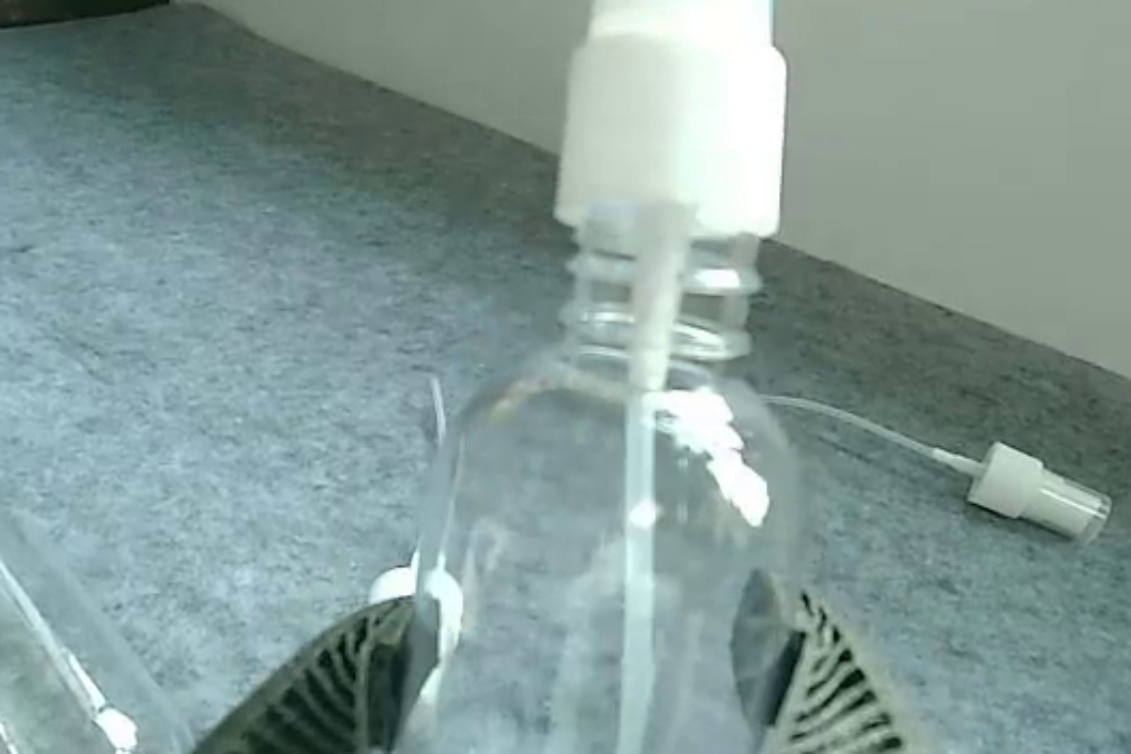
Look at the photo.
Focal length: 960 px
Input: How long is the small white cap at (1016, 487), as best you can tell? Round it.
Output: 4 cm
Input: Could you tell me the width of the small white cap at (1016, 487)? Round it.
Output: 2 cm
Input: Camera distance of the small white cap at (1016, 487)? Round it.
Output: 33 cm
